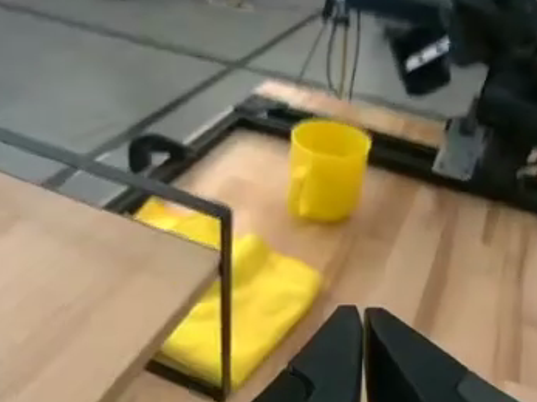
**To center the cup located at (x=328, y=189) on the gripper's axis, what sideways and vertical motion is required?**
1 millimeter to the right, 77 millimeters down

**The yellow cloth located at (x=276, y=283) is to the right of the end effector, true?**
no

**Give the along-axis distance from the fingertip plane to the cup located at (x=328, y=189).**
approx. 425 millimeters

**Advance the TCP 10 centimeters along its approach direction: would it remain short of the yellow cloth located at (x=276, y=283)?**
yes

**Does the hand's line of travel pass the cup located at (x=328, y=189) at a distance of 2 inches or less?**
no

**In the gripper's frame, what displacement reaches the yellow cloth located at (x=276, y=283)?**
49 millimeters to the left, 143 millimeters down, 331 millimeters forward

